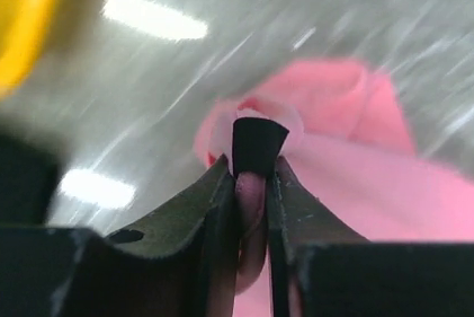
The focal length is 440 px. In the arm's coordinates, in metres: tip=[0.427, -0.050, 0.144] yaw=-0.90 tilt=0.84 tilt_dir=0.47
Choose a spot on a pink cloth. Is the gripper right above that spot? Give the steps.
Pink cloth: pixel (349, 151)
Where the gripper would land: (254, 156)
Gap right in the image ≈ 0.086 m
Gap up in the image ≈ -0.021 m
Image right, in the arm's axes = (cos(yaw), sin(yaw)) = (cos(-0.90), sin(-0.90)) = (0.622, -0.783)
Image up, in the arm's axes = (-sin(yaw), cos(yaw)) = (0.783, 0.622)
Move = gap right × image right + gap up × image up = 0.086 × (0.622, -0.783) + (-0.021) × (0.783, 0.622) = (0.037, -0.080) m
Goal = tip + move = (0.427, -0.050) + (0.037, -0.080) = (0.464, -0.130) m
Distance to move = √(0.037² + (-0.080)²) = 0.088 m
Lined up (within 0.02 m)? 0.088 ≥ 0.02, so no
